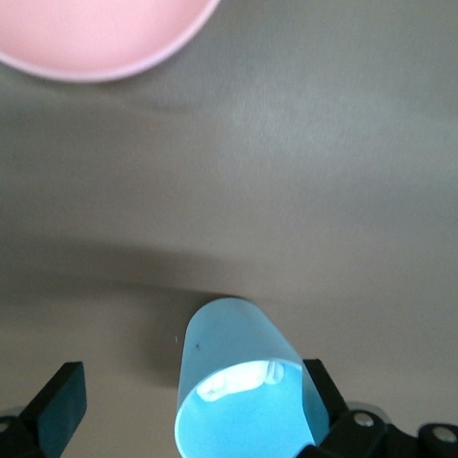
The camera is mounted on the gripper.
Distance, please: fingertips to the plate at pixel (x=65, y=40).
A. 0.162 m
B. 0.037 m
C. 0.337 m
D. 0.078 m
A.
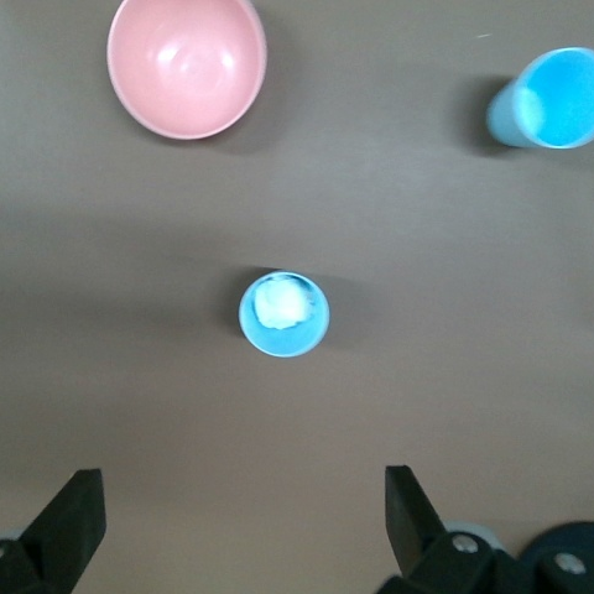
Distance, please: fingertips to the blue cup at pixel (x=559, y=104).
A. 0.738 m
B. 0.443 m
B.
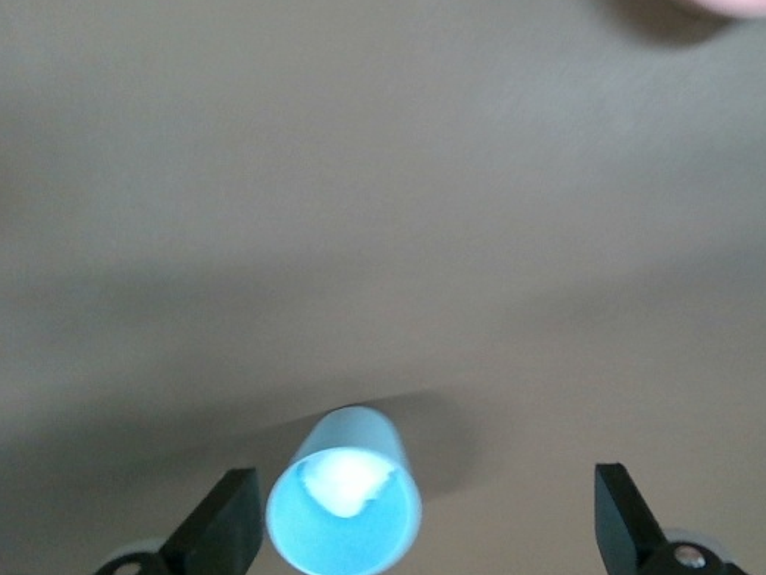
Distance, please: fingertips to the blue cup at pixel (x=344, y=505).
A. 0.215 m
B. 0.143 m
A.
